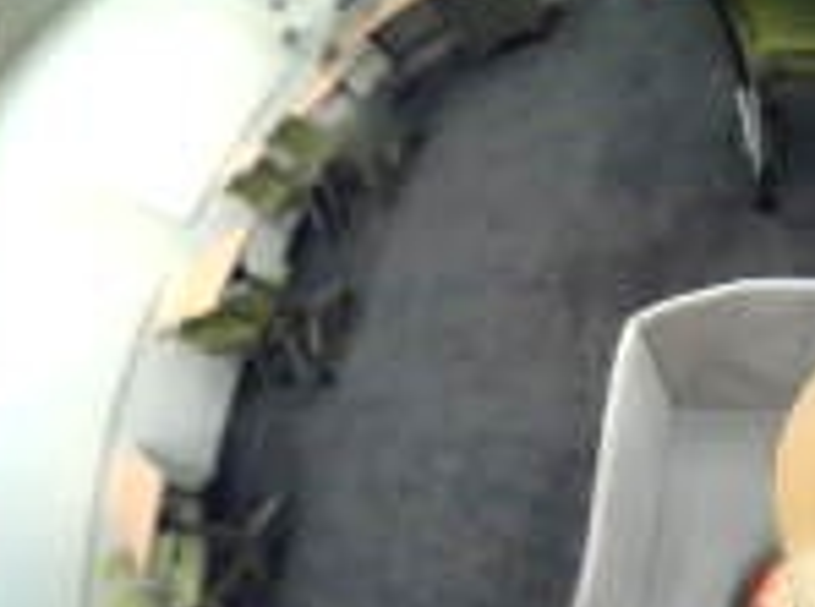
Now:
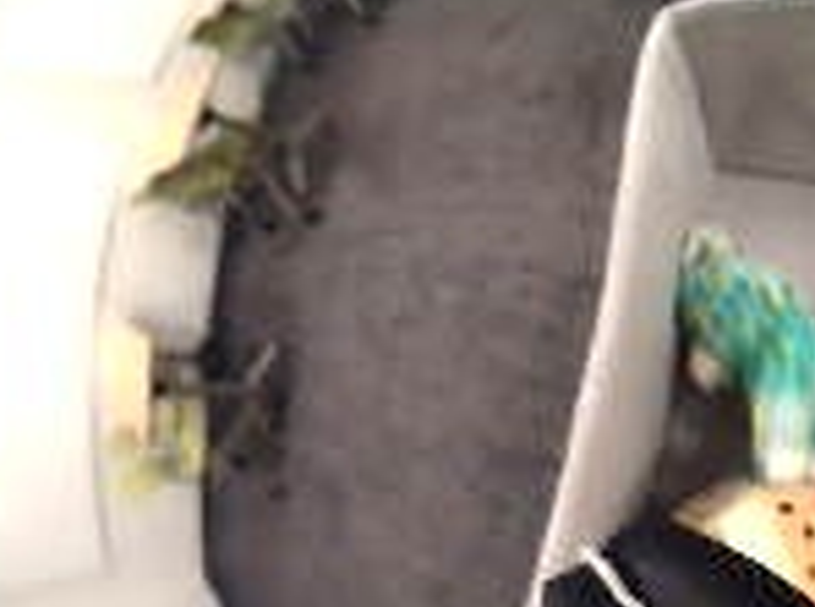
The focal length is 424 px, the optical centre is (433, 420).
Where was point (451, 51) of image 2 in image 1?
[459, 237]
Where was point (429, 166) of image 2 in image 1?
[436, 343]
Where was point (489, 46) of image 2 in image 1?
[493, 233]
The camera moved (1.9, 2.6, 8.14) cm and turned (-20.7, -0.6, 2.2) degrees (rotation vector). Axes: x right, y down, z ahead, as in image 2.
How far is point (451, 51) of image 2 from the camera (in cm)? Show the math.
Match in image 1: (459, 237)
Lens distortion: too large to triangulate
Depth by eye ≈ 126.4 cm
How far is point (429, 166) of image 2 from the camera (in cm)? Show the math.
Match in image 1: (436, 343)
Lens distortion: too large to triangulate
Depth by eye ≈ 134.2 cm
